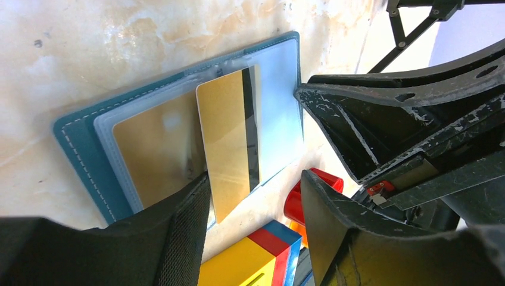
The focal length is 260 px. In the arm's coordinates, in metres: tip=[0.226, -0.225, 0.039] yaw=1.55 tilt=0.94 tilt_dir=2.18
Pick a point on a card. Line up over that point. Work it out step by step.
Card: at (228, 95)
Going straight down, the gripper lands at: (235, 167)
Gap right in the picture ≈ -0.004 m
Gap up in the picture ≈ 0.045 m
Picture right, in the arm's axes = (cos(yaw), sin(yaw)) = (cos(1.55), sin(1.55)) = (0.021, 1.000)
Picture up, in the arm's axes = (-sin(yaw), cos(yaw)) = (-1.000, 0.021)
Move = gap right × picture right + gap up × picture up = -0.004 × (0.021, 1.000) + 0.045 × (-1.000, 0.021) = (-0.045, -0.003) m
New position = tip + move = (0.226, -0.225) + (-0.045, -0.003) = (0.181, -0.228) m
Length of the move = √((-0.045)² + (-0.003)²) = 0.045 m
Lined up to begin with (within 0.02 m)? 0.045 ≥ 0.02, so no
